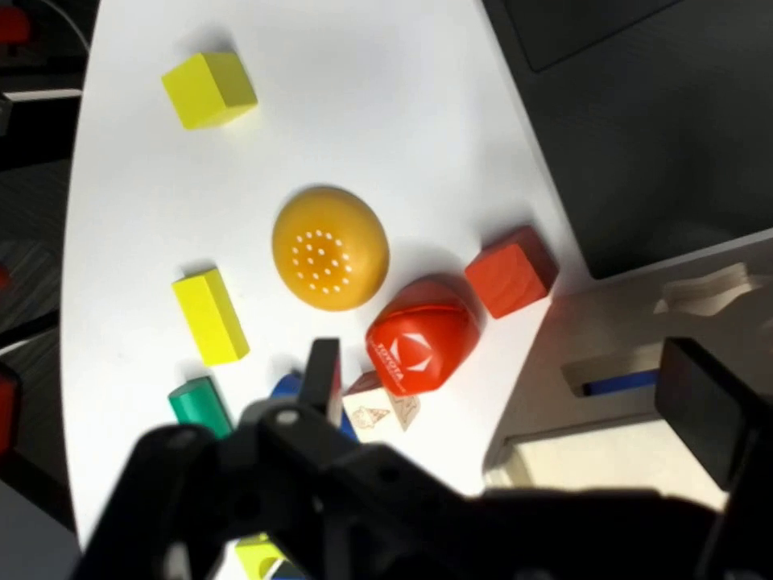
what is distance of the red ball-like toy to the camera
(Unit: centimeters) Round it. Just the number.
27

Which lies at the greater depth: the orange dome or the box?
orange dome

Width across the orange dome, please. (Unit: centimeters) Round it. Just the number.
7

